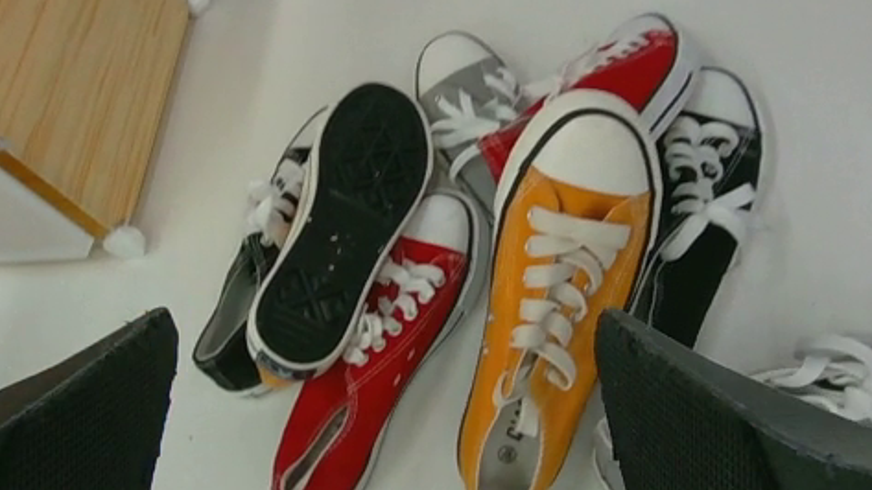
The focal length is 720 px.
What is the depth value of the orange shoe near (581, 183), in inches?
14.6
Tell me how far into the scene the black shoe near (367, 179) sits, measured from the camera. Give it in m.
0.514
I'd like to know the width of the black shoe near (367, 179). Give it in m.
0.067
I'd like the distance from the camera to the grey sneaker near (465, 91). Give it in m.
0.565
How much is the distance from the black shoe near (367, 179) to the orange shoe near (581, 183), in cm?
18.4
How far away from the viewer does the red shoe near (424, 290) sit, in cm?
48.6
